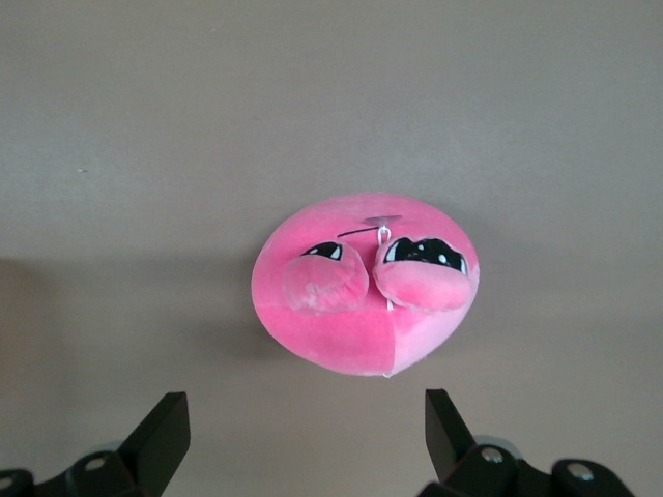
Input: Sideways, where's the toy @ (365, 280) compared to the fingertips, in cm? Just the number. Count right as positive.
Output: 2.8
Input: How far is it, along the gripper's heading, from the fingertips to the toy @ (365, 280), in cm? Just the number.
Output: 6.1
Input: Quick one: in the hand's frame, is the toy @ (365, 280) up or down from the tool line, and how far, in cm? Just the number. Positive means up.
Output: 3.6
